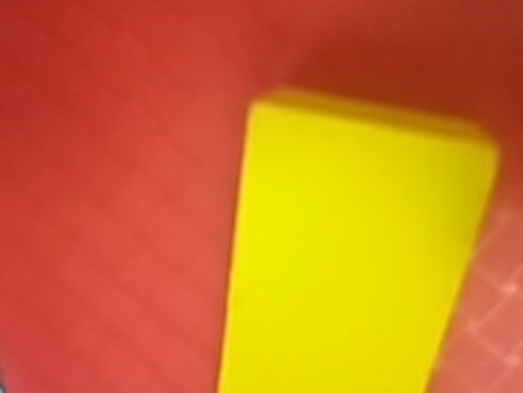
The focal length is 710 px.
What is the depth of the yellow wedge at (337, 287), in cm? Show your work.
Real size: about 3.0 cm
Edge pixels: (229, 266), (452, 310)
Size in the image = sqrt((452 - 229)^2 + (310 - 266)^2) = 227 px
Depth = focal length * real size / size in the image = 710 * 3.0 / 227 = 9.4 cm
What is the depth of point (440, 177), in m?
0.084
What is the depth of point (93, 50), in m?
0.114
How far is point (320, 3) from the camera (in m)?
0.108
